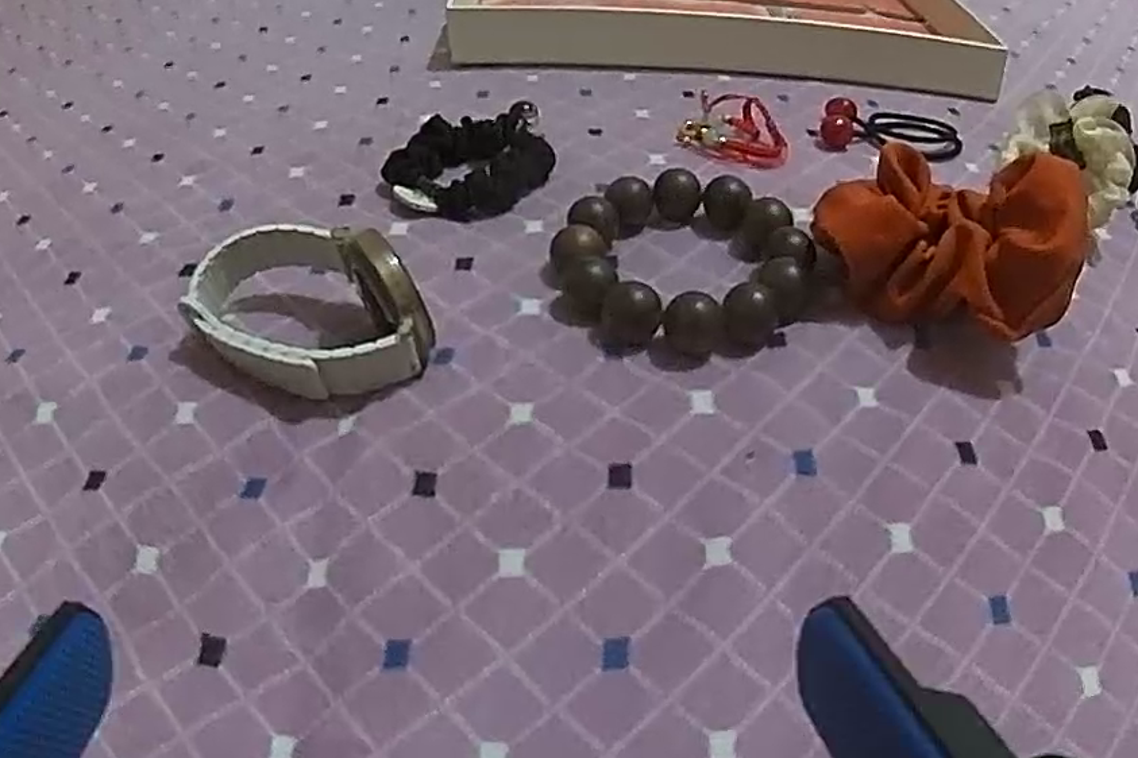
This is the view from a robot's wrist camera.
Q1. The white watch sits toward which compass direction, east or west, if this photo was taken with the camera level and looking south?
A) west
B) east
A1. B

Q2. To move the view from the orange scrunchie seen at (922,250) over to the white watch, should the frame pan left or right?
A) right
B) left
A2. B

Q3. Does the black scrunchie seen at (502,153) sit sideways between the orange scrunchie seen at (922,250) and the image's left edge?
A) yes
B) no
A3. A

